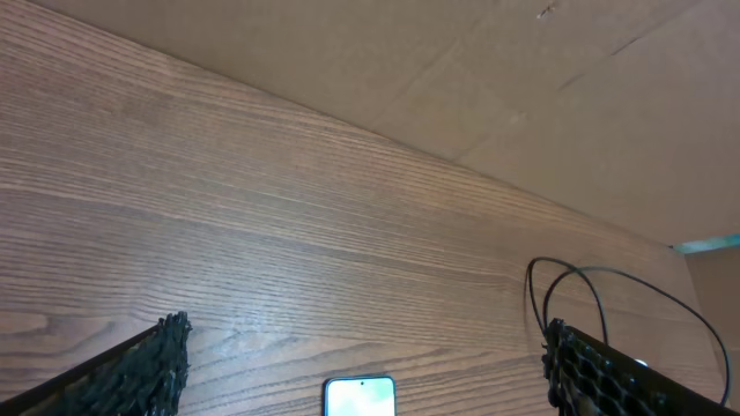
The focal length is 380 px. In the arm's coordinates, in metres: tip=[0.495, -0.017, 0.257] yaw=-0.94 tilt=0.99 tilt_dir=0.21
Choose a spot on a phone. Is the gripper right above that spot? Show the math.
Phone: at (359, 396)
Spot straight below the gripper: (194, 360)
Gap right in the image ≈ 0.147 m
Gap up in the image ≈ -0.029 m
Image right, in the arm's axes = (cos(yaw), sin(yaw)) = (cos(-0.94), sin(-0.94)) = (0.590, -0.808)
Image up, in the arm's axes = (-sin(yaw), cos(yaw)) = (0.808, 0.590)
Move = gap right * image right + gap up * image up = 0.147 * (0.590, -0.808) + (-0.029) * (0.808, 0.590) = (0.063, -0.136) m
Goal = tip + move = (0.495, -0.017) + (0.063, -0.136) = (0.558, -0.153) m
Length of the move = sqrt(0.063^2 + (-0.136)^2) = 0.150 m
Lined up (within 0.02 m)? 0.150 >= 0.02, so no
